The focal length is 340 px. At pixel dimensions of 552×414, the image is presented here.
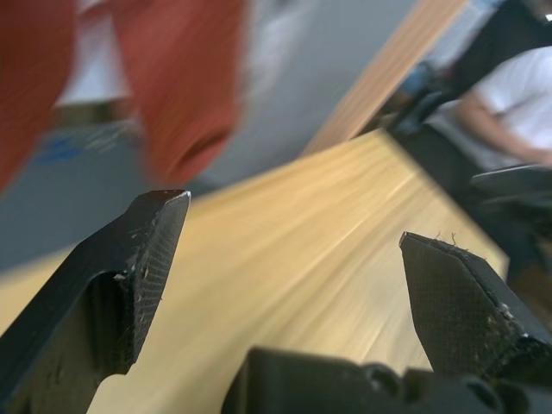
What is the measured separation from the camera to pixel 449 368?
7.3 centimetres

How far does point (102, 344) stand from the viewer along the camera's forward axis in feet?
0.216

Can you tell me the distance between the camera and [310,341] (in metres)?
0.260

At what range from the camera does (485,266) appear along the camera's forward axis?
0.079 meters

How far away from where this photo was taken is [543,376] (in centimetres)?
6.1

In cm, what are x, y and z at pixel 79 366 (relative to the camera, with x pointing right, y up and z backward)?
(-3.4, -2.8, -6.1)

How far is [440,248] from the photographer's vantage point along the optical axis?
3.49 inches

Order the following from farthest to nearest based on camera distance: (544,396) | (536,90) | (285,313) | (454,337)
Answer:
1. (536,90)
2. (285,313)
3. (454,337)
4. (544,396)

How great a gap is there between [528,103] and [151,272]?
1191 mm

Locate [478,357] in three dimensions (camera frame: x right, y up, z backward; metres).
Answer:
(0.041, -0.029, -0.066)

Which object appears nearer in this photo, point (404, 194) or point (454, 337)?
point (454, 337)

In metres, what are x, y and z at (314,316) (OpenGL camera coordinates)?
(0.034, -0.086, -0.276)

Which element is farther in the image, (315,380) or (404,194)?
(404,194)

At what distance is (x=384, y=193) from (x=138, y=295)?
0.395m

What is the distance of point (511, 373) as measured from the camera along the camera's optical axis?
0.061 metres

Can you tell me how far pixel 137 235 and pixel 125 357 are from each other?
0.026 meters

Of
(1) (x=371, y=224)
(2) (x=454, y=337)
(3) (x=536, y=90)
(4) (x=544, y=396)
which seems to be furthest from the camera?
(3) (x=536, y=90)

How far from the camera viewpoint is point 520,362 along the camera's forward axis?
6.1cm

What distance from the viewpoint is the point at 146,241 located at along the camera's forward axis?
6.8cm

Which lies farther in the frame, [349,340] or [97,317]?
[349,340]
